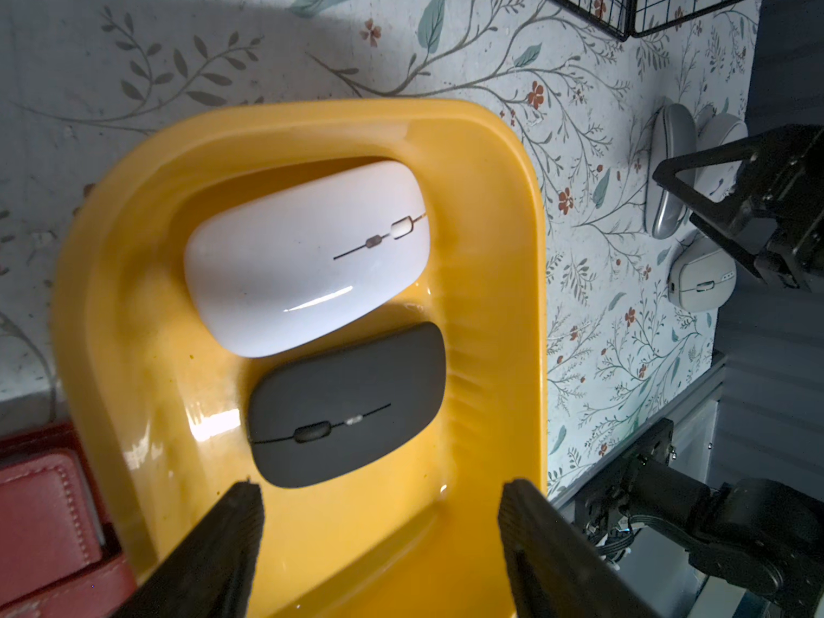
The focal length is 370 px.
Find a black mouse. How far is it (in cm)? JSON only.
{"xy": [339, 406], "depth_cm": 15.6}
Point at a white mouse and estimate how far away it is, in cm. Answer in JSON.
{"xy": [295, 262], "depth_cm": 13.6}
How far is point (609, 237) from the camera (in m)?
0.308
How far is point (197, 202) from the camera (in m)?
0.134
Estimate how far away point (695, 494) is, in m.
0.343
